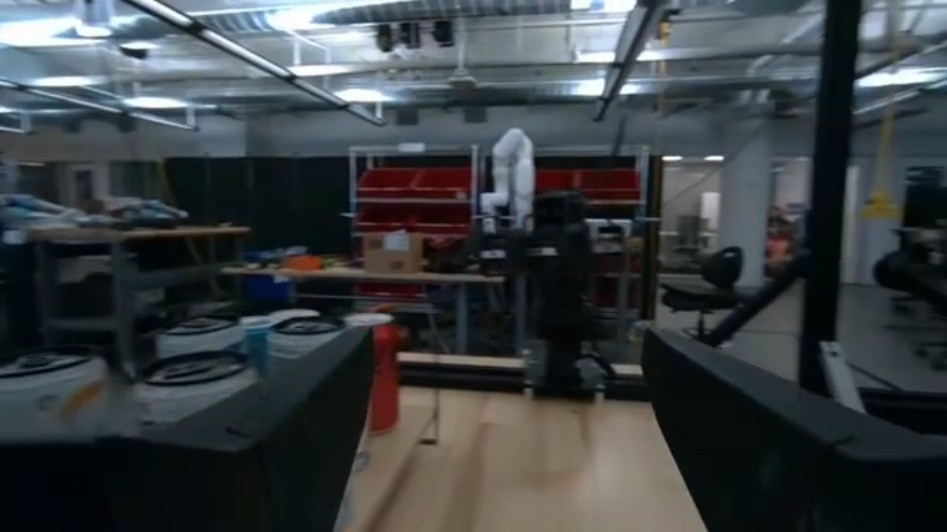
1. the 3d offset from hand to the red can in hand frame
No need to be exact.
left: 11 cm, down: 25 cm and forward: 34 cm
